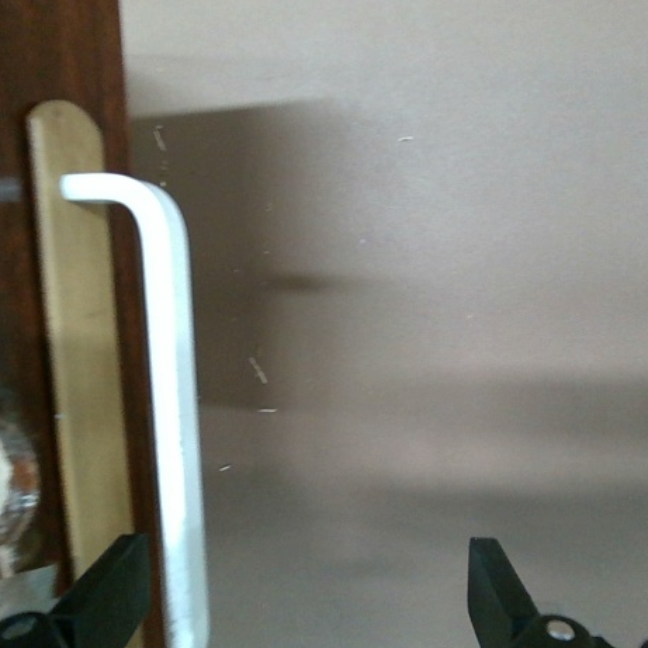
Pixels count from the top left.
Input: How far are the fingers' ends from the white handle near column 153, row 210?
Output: 11 cm
